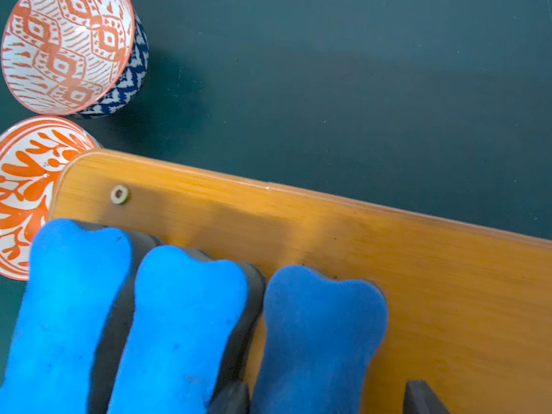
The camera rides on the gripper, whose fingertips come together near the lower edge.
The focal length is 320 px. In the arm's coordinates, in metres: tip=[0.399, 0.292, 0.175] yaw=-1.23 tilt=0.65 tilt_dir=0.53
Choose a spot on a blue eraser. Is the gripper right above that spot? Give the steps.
Blue eraser: pixel (326, 319)
Where the gripper would land: (329, 410)
Gap right in the picture ≈ 0.000 m
Gap up in the picture ≈ 0.025 m
Picture right, in the arm's axes = (cos(yaw), sin(yaw)) = (cos(-1.23), sin(-1.23)) = (0.334, -0.942)
Picture up, in the arm's axes = (-sin(yaw), cos(yaw)) = (0.942, 0.334)
Move = gap right × picture right + gap up × picture up = 0.000 × (0.334, -0.942) + 0.025 × (0.942, 0.334) = (0.024, 0.008) m
Target = tip + move = (0.399, 0.292) + (0.024, 0.008) = (0.423, 0.300) m
Length of the move = √(0.024² + 0.008²) = 0.025 m
Lined up (within 0.02 m)? 0.025 ≥ 0.02, so no
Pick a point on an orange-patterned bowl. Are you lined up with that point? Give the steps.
Orange-patterned bowl: pixel (22, 165)
Where the gripper would land: (329, 410)
Gap right in the picture ≈ -0.255 m
Gap up in the picture ≈ 0.120 m
Picture right, in the arm's axes = (cos(yaw), sin(yaw)) = (cos(-1.23), sin(-1.23)) = (0.334, -0.942)
Picture up, in the arm's axes = (-sin(yaw), cos(yaw)) = (0.942, 0.334)
Move = gap right × picture right + gap up × picture up = -0.255 × (0.334, -0.942) + 0.120 × (0.942, 0.334) = (0.028, 0.280) m
Target = tip + move = (0.399, 0.292) + (0.028, 0.280) = (0.427, 0.572) m
Length of the move = √(0.028² + 0.280²) = 0.281 m
Lined up (within 0.02 m)? 0.281 ≥ 0.02, so no
